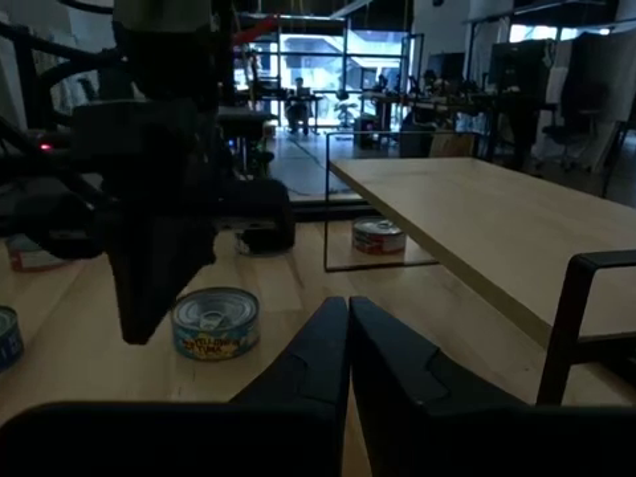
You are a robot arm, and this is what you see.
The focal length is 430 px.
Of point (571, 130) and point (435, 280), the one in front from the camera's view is point (435, 280).
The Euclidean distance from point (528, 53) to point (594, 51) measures 48 cm.
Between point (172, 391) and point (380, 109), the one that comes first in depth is point (172, 391).
